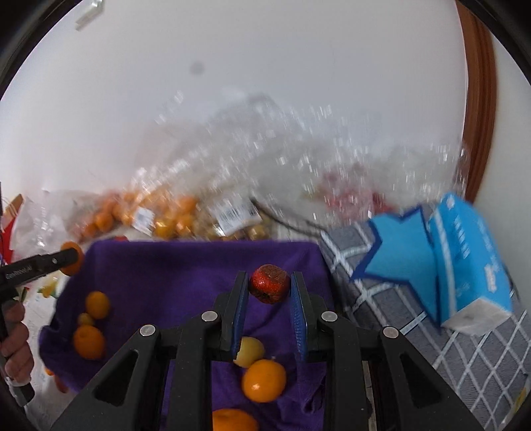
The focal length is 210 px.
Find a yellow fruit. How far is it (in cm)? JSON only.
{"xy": [251, 351], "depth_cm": 13.8}
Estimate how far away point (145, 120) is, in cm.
28.8
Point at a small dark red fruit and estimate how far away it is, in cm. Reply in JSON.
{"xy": [269, 287], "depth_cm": 10.9}
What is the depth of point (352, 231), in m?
0.195
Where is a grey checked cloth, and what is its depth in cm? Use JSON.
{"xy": [415, 332], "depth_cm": 11.5}
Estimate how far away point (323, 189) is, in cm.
28.6
